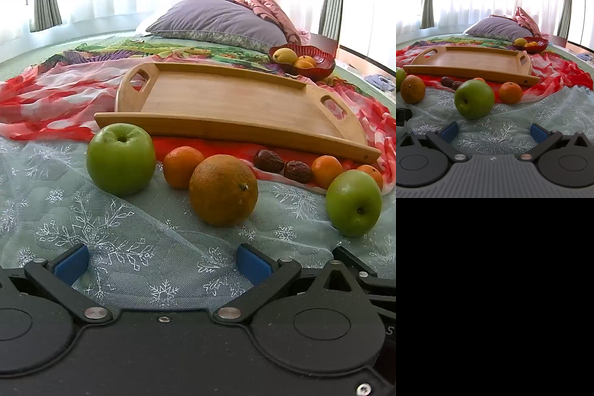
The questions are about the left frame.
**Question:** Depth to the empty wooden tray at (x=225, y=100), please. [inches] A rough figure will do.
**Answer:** 12 inches

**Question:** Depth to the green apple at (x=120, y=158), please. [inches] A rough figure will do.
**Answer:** 6 inches

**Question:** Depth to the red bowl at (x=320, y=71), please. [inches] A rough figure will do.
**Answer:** 17 inches

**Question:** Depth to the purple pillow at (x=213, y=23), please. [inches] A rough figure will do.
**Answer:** 31 inches

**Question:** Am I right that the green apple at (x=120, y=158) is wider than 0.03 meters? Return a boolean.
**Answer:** true

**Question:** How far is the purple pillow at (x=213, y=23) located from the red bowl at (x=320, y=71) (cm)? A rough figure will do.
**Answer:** 59 centimeters

